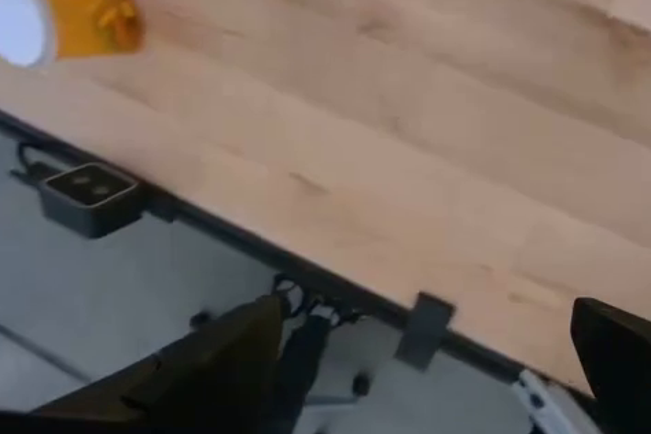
Query: How far must the jaws travel forward to reach the level of the white cap in cm? A rough figure will do. Just the number.
Result: 15
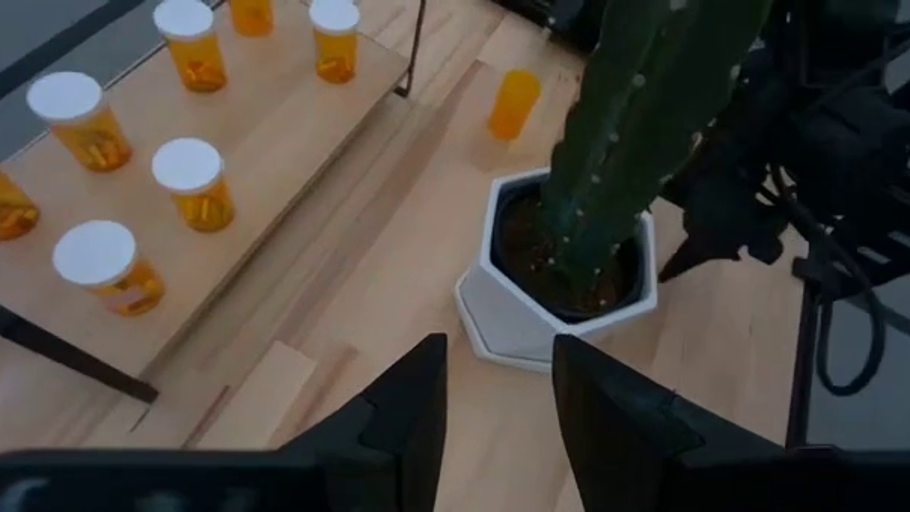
Query: How far must the jaws travel forward to reach the level of the white cap near (95, 250) in cm? A rough figure will do. Just the number.
Result: 19
